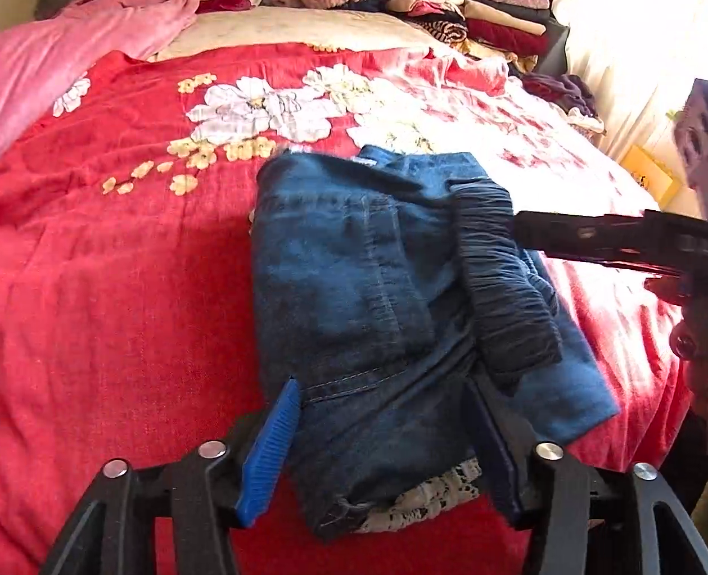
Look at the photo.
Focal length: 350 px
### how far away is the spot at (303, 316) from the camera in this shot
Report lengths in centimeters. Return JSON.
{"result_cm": 13.9}

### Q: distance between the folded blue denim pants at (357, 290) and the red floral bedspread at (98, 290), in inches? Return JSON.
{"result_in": 6.2}

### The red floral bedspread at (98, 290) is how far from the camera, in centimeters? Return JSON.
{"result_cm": 16.8}

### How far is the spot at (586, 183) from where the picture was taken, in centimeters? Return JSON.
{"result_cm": 34.1}

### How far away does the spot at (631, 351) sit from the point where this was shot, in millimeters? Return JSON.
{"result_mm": 199}

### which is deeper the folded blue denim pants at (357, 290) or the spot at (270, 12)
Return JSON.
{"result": "spot at (270, 12)"}

